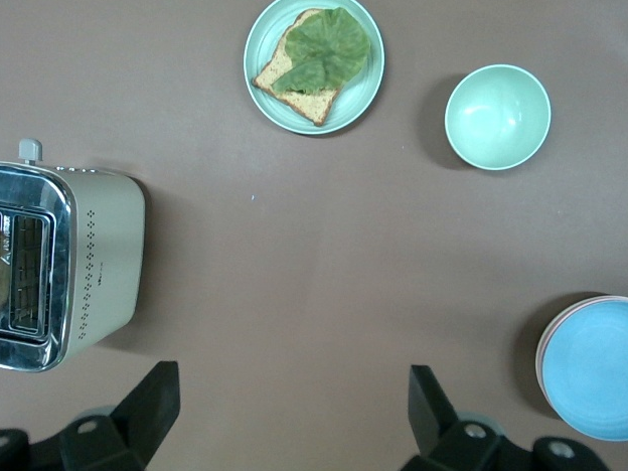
Can the camera see the blue plate right now?

yes

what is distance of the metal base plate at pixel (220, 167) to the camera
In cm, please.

not in view

What's the 3D distance pixel (508, 394) to pixel (578, 460)? In cm, please.

59.1 centimetres

